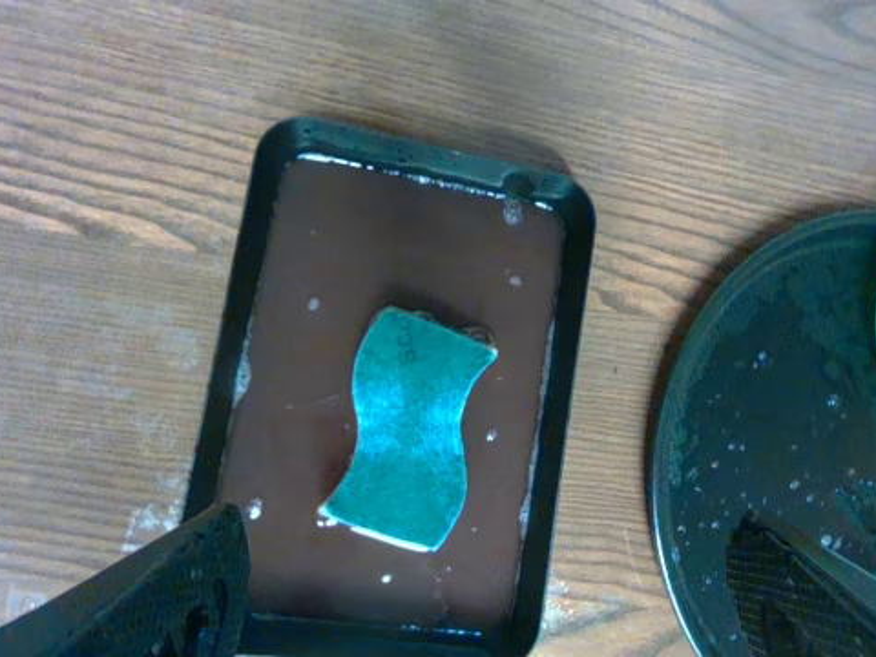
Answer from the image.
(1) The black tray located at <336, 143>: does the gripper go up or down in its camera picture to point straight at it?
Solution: Up.
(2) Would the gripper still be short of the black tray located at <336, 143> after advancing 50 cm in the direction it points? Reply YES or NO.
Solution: NO.
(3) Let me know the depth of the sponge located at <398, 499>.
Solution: Approximately 31.4 cm.
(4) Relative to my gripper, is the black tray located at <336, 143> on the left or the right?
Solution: Left.
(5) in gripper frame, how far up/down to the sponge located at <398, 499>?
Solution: Down: 14.7 cm.
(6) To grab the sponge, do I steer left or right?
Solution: Left.
